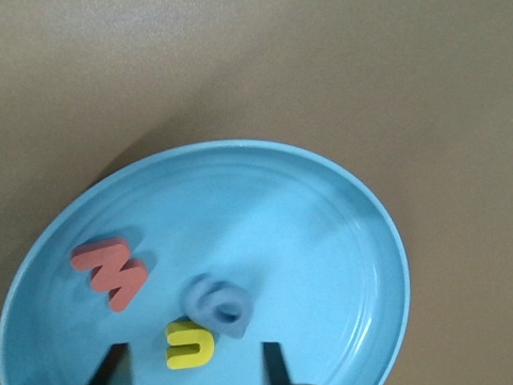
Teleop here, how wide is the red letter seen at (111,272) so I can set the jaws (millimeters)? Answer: 32 mm.
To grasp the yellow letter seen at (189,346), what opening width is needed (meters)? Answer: 0.022 m.
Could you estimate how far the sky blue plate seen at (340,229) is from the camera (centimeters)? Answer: 20.6 cm.
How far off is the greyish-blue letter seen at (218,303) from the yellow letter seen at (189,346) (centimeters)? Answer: 2.7 cm.
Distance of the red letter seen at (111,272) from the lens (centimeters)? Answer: 18.4 cm.
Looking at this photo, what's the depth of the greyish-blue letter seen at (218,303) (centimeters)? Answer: 20.8 cm.
